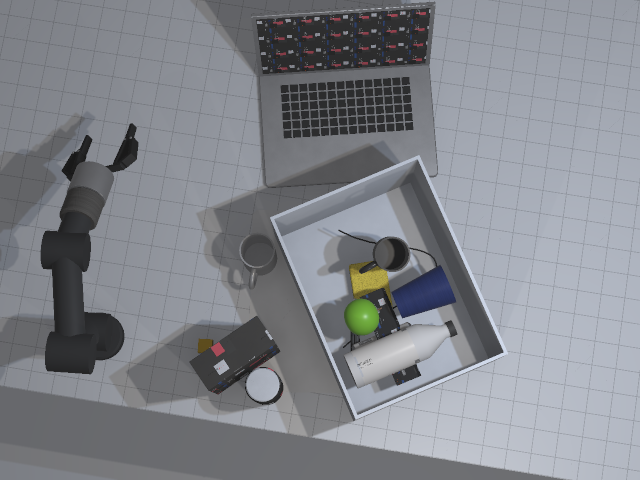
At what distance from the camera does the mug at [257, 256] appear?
2.56 meters
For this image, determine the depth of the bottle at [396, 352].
2.36 meters
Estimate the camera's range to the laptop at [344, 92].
2.60 meters
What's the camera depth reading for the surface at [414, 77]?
2.61 meters
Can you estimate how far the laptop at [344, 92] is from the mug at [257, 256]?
0.38 meters
